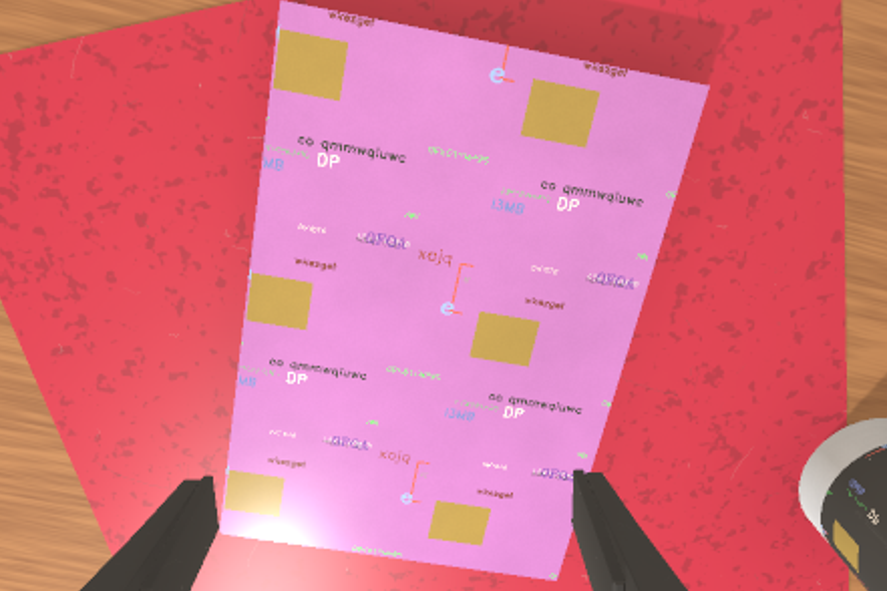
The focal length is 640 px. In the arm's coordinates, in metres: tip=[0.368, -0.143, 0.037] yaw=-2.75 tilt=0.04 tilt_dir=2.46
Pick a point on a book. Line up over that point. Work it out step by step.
Book: pixel (441, 288)
Going straight down, the gripper lands at: (403, 321)
Offset right in the image: about 0.014 m
Offset up in the image: about 0.013 m
Image right, in the arm's axes = (cos(yaw), sin(yaw)) = (cos(-2.75), sin(-2.75)) = (-0.924, -0.382)
Image up, in the arm's axes = (-sin(yaw), cos(yaw)) = (0.382, -0.924)
Move = offset right * image right + offset up * image up = 0.014 * (-0.924, -0.382) + 0.013 * (0.382, -0.924) = (-0.008, -0.017) m
Goal = tip + move = (0.368, -0.143) + (-0.008, -0.017) = (0.360, -0.160) m
Distance to move = sqrt((-0.008)^2 + (-0.017)^2) = 0.019 m
Lined up before the move (within 0.02 m)? 0.019 < 0.02, so yes
